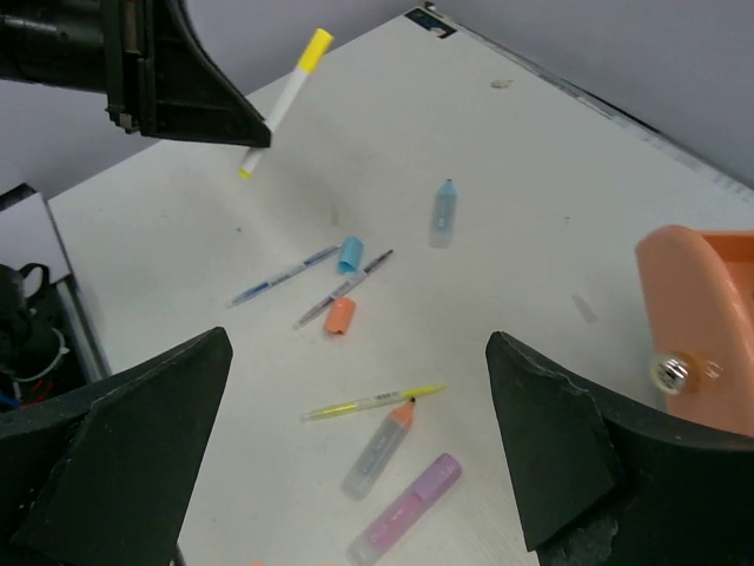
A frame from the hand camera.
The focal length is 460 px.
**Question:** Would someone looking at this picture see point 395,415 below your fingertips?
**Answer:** Yes.

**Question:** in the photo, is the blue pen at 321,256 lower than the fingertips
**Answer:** No.

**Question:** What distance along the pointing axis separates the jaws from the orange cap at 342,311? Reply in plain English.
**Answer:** Something like 217 millimetres.

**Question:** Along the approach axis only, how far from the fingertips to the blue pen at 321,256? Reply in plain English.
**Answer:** About 304 millimetres, forward only.

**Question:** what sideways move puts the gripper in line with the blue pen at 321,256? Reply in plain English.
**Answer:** Roughly 64 millimetres left for the blue pen at 321,256.

